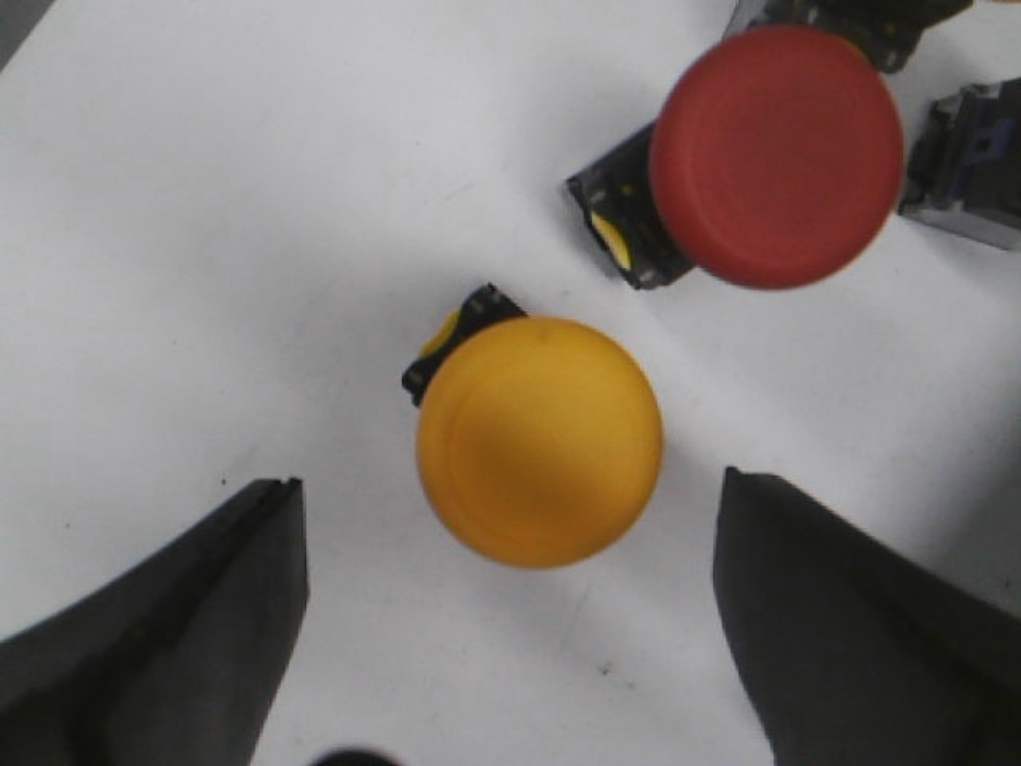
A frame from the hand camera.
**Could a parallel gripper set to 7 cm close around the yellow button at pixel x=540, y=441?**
yep

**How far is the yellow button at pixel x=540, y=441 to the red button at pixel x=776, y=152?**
5.6 cm

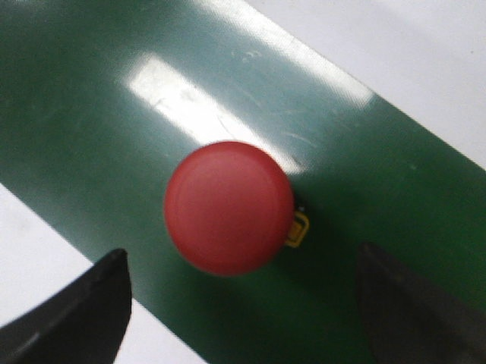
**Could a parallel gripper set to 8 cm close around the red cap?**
yep

